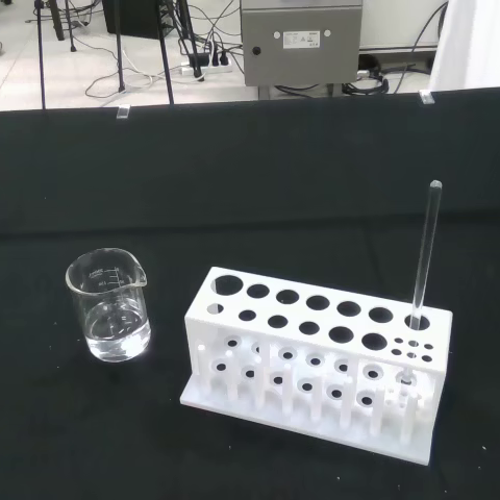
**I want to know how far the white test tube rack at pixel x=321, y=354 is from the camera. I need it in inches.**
21.4 in

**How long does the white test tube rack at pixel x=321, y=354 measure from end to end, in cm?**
22.7 cm

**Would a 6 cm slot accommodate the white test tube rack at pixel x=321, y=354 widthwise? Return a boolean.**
false

